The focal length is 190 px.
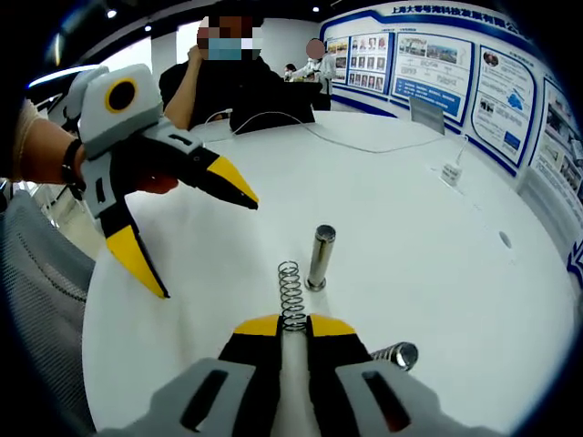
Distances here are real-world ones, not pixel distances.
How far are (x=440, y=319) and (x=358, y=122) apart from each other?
0.59 meters

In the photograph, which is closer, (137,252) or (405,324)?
(137,252)

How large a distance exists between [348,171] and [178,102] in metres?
0.52

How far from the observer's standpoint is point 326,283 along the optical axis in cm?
14.6

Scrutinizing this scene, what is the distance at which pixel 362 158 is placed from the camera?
0.32 meters

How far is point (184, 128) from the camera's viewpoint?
17.85 inches

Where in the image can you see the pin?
[319, 257]

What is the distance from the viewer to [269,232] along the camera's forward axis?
0.18m

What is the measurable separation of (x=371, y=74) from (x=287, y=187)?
3.24m

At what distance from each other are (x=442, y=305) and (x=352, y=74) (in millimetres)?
3769

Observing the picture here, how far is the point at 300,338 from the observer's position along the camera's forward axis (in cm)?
11.4

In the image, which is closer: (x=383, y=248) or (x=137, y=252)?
(x=137, y=252)

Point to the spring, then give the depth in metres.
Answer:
(291, 290), 0.140 metres

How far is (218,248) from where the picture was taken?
0.17 meters

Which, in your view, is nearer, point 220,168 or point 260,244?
point 220,168

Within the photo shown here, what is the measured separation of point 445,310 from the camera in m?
0.12

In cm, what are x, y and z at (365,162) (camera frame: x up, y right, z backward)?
(10.9, 12.2, -30.5)

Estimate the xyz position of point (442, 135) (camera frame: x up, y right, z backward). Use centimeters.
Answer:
(45.4, 74.0, -67.6)

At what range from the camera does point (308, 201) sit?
0.722 feet
